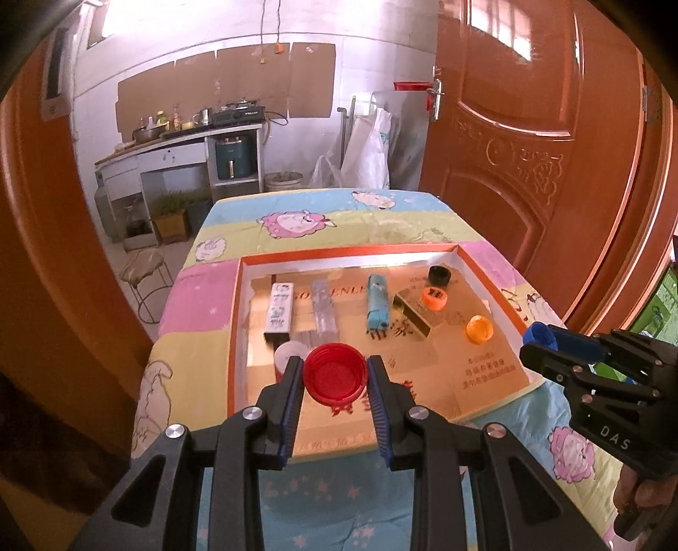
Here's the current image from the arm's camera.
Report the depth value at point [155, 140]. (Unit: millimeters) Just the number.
1078
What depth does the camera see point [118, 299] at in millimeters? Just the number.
178
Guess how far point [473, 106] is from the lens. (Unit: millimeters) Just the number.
595
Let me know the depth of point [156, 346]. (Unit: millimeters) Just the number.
219
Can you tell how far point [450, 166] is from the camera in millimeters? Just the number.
817
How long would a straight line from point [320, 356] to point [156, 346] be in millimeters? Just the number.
207
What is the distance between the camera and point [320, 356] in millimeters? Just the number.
116
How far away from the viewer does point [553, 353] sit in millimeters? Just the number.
117
